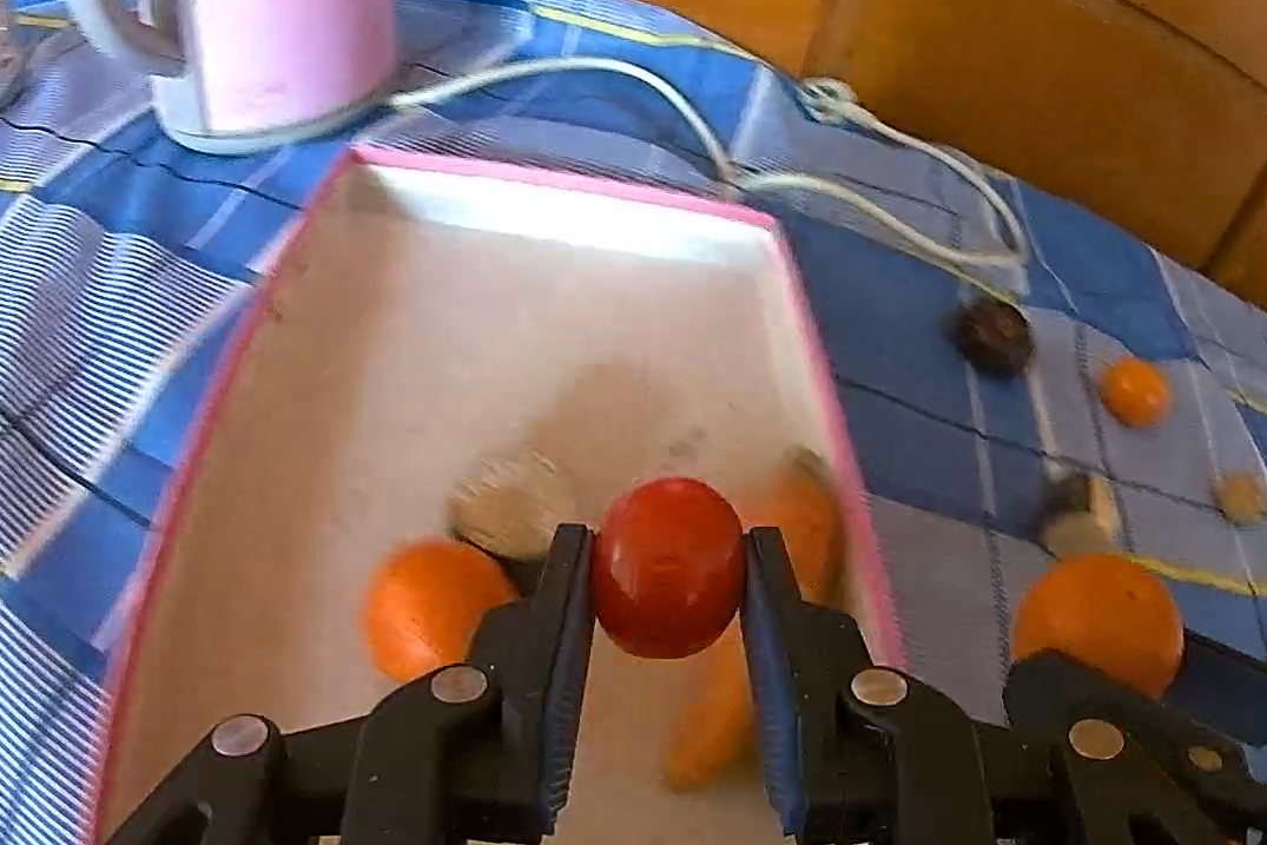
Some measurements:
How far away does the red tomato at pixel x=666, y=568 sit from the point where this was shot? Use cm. 10.6 centimeters or so.
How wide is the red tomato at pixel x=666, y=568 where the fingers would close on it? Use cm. About 2.4 centimeters.
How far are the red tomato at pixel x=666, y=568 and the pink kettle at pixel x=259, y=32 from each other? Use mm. Roughly 303 millimeters.
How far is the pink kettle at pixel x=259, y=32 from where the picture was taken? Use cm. 26.8 centimeters or so.
